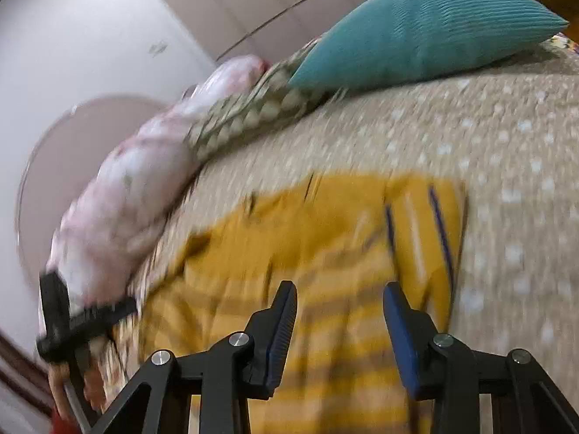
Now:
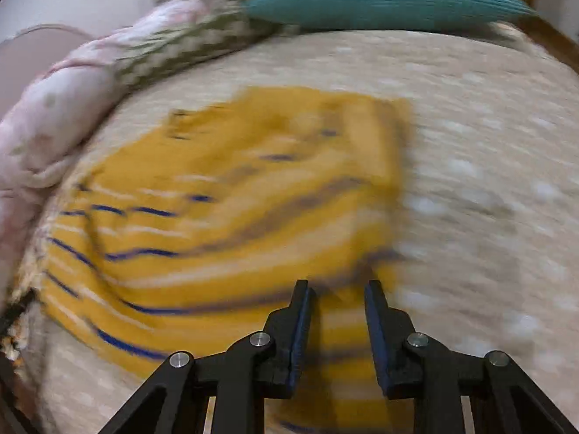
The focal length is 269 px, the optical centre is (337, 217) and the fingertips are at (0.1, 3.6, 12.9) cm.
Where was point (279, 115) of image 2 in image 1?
[341, 214]
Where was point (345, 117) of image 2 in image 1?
[401, 210]
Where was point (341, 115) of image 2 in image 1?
[397, 208]
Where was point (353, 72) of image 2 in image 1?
[407, 140]
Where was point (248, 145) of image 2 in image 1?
[317, 247]
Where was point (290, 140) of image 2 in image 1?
[352, 243]
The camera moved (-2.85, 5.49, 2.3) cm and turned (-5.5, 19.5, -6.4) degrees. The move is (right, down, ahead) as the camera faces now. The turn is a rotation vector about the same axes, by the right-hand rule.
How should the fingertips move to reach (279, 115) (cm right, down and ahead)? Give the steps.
Match in image 1: (341, 214)
Lens distortion: too large to triangulate
Estimated depth ~ 22.0 cm
Right of the camera ~ -5.1 cm
Down from the camera ~ -8.9 cm
Offset = (right, down, depth) - fingertips = (-5.1, -8.9, 22.0) - (0.1, 3.6, 12.9) = (-5.2, -12.5, 9.1) cm
Is that point where the fingertips would close? no
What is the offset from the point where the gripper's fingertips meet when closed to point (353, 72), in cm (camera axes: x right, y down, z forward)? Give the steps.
Match in image 1: (407, 140)
Lens distortion: too large to triangulate
Estimated depth ~ 28.5 cm
Right of the camera ~ 1.9 cm
Down from the camera ~ -17.1 cm
Offset = (right, down, depth) - fingertips = (1.9, -17.1, 28.5) - (0.1, 3.6, 12.9) = (1.8, -20.7, 15.6) cm
Is that point where the fingertips would close? no
